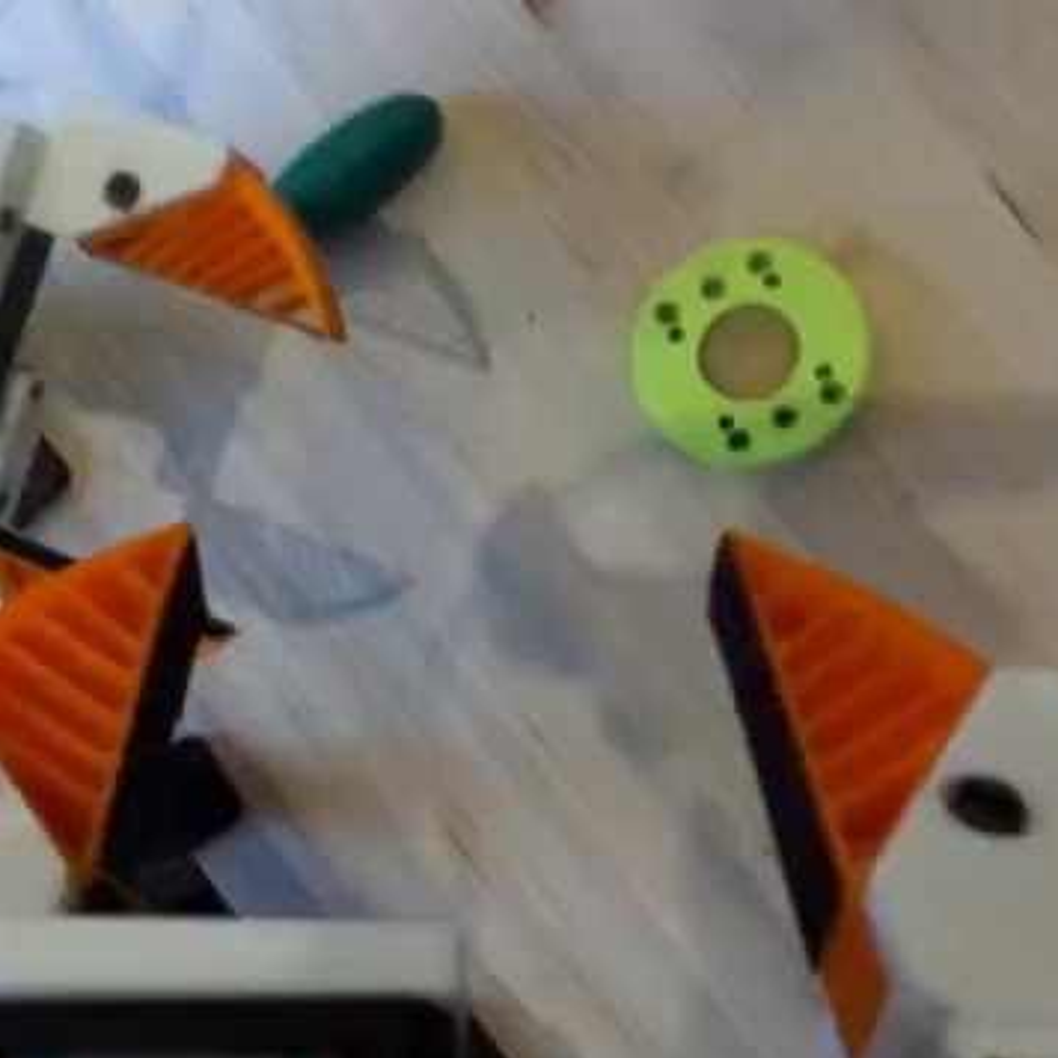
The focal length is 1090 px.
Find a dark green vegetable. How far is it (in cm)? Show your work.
Position in the image: (349, 173)
Edge pixels: (334, 126), (394, 191)
Apparent size = √((394 − 334)² + (191 − 126)²) = 88 px
Actual size ≈ 3.5 cm
Depth = focal length × actual size ÷ apparent size = 1090 × 3.5 ÷ 88 = 43.4 cm
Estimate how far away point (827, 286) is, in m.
0.41
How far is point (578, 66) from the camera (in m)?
0.44
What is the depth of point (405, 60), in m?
0.45
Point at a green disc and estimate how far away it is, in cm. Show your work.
Position in the image: (765, 271)
Edge pixels: (631, 352), (869, 352)
Apparent size = 869 − 631 = 238 px
Actual size ≈ 8.7 cm
Depth = focal length × actual size ÷ apparent size = 1090 × 8.7 ÷ 238 = 39.8 cm
